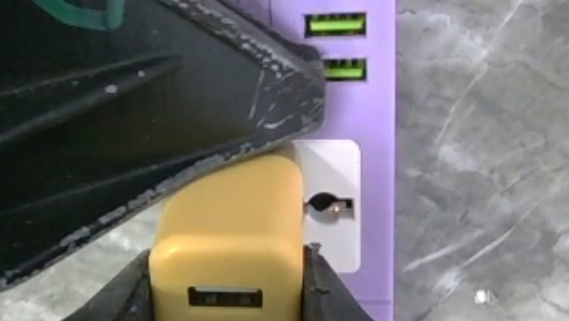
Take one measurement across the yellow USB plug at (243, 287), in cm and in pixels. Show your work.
Physical size: about 2.5 cm
Opposite edges: (153, 287), (301, 287)
Size in pixels = 301 - 153 = 148 px
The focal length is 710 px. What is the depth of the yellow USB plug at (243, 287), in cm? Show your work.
Depth = focal length * physical size / size in pixels = 710 * 2.5 / 148 = 12.0 cm
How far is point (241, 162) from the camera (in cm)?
14.2
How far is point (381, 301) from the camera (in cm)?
16.8
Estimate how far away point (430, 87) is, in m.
0.176
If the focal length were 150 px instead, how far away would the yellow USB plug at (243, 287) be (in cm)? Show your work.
Depth = focal length * physical size / size in pixels = 150 * 2.5 / 148 = 2.5 cm
